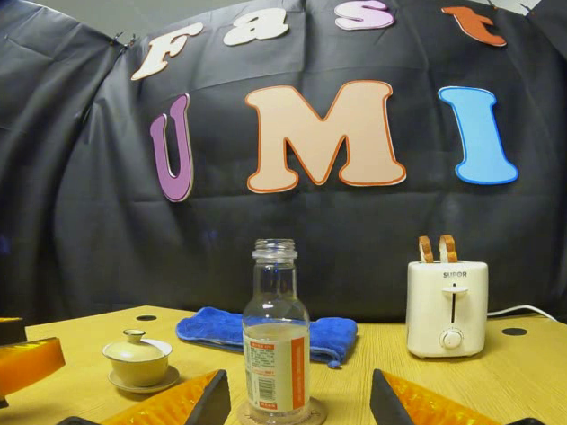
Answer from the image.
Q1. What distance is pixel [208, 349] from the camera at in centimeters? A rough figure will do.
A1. 44 centimeters

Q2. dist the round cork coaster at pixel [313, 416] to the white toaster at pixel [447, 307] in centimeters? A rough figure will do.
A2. 26 centimeters

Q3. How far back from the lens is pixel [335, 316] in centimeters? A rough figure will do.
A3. 62 centimeters

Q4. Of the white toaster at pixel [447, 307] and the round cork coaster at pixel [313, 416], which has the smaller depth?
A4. The round cork coaster

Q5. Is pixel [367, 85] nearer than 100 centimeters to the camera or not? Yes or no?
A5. Yes

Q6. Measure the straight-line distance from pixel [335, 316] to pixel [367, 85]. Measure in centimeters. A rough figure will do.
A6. 66 centimeters

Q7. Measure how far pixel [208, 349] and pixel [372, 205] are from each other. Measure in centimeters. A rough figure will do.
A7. 48 centimeters

